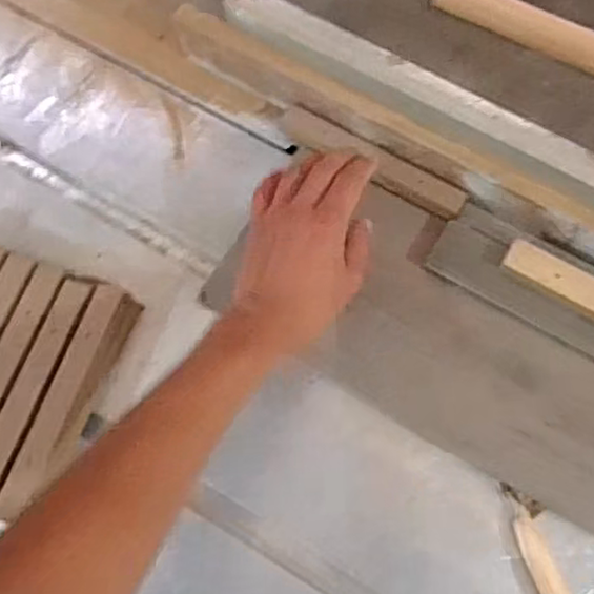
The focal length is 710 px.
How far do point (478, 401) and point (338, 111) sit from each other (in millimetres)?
262

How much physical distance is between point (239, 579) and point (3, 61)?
498mm

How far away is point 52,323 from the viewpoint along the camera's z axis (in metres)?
0.567

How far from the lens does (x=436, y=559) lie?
0.529m

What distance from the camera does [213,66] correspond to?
2.075 ft

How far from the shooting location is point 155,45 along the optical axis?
66.2 cm

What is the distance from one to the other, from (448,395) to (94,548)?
0.282 meters

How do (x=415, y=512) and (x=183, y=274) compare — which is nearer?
(x=415, y=512)

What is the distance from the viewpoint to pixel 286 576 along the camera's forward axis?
54.3 cm

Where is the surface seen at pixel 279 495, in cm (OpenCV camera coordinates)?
(-1.1, 14.7, 55.7)

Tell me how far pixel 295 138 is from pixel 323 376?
0.209 m

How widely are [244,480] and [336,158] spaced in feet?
0.826

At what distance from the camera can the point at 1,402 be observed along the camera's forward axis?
56.0 cm

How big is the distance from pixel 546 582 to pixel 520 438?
97mm

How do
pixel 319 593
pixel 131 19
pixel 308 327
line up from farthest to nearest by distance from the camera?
pixel 131 19 → pixel 319 593 → pixel 308 327

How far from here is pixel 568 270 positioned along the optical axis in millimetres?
529

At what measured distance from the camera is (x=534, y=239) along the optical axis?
22.66 inches

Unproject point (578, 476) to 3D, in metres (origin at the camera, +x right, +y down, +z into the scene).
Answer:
(0.211, 0.134, 0.525)

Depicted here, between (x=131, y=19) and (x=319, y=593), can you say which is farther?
(x=131, y=19)

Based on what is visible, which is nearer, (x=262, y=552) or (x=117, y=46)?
(x=262, y=552)

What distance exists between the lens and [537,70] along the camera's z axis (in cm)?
63.1

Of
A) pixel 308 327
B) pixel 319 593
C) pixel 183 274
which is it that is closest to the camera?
pixel 308 327

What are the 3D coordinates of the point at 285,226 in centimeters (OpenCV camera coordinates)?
(-0.8, -5.1, 50.2)
